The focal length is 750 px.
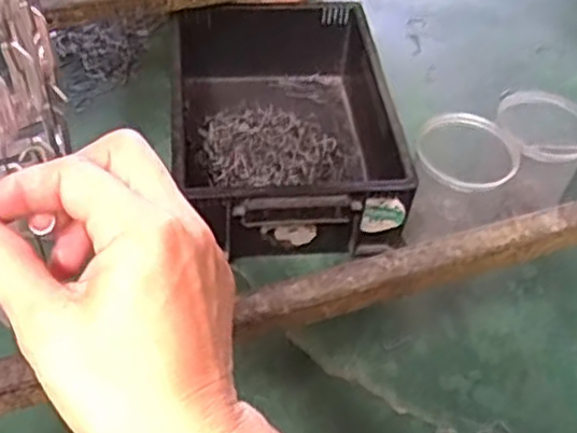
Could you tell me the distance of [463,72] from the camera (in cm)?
111.7

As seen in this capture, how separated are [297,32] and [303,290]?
50.6cm

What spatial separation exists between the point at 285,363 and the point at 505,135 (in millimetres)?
332

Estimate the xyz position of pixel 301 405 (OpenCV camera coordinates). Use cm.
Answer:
(1.2, 17.6, 69.9)

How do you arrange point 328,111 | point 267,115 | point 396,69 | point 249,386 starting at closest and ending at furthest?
point 249,386
point 267,115
point 328,111
point 396,69

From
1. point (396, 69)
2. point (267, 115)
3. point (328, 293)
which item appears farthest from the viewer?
point (396, 69)

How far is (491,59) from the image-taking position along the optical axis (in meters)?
1.140

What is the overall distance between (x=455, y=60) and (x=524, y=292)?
0.440 metres

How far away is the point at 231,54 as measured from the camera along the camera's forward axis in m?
1.002

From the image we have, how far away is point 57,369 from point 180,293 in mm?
44

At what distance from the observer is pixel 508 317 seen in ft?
2.632

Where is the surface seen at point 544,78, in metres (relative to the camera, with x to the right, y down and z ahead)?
(0.381, -0.206, 1.118)

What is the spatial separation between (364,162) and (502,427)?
370mm

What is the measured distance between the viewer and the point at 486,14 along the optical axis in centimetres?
119.1

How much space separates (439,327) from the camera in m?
0.776

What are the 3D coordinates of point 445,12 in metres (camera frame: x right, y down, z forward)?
(0.247, -0.322, 1.180)

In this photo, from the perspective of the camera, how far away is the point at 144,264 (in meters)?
0.230

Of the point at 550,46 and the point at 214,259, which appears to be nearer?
the point at 214,259

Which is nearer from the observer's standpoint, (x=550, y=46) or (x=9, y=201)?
(x=9, y=201)

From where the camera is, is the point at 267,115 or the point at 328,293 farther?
the point at 267,115

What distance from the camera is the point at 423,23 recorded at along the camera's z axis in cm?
116.7

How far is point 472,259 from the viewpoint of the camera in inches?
25.14
